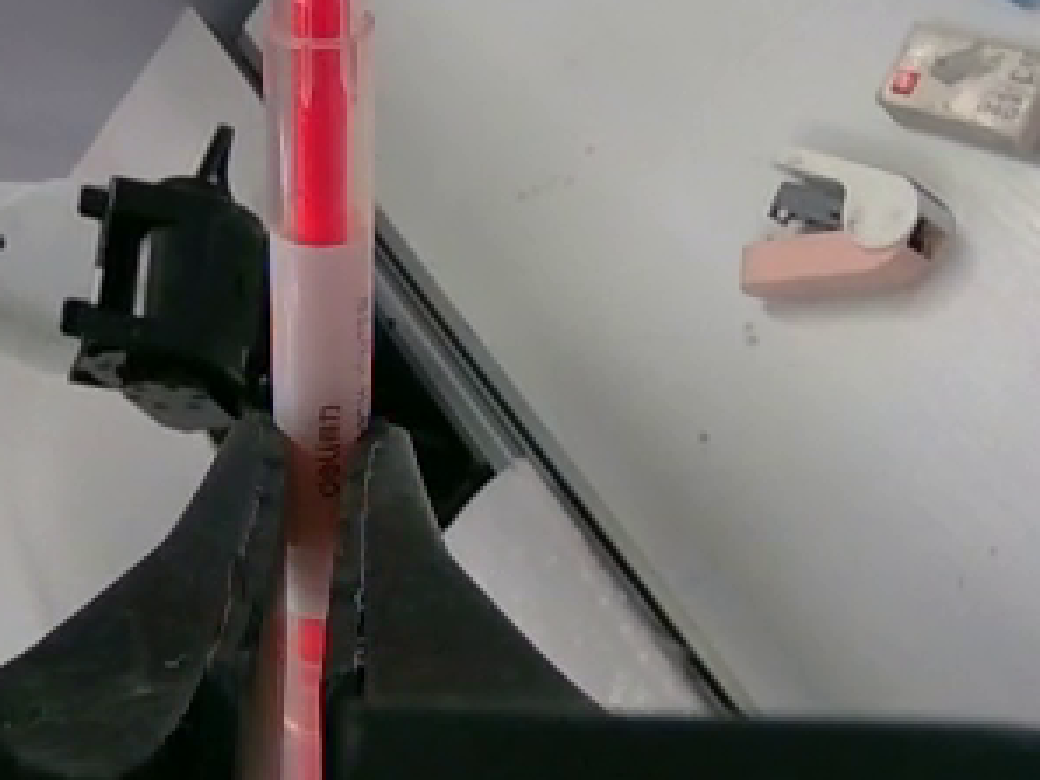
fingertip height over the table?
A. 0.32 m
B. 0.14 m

A

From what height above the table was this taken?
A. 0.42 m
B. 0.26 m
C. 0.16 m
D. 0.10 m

A

